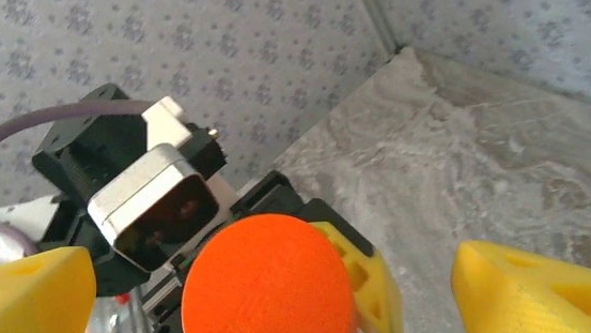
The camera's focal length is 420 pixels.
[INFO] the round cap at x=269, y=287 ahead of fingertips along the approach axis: 1.4cm
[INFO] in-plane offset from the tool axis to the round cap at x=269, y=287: 0.1cm to the left and 2.4cm down
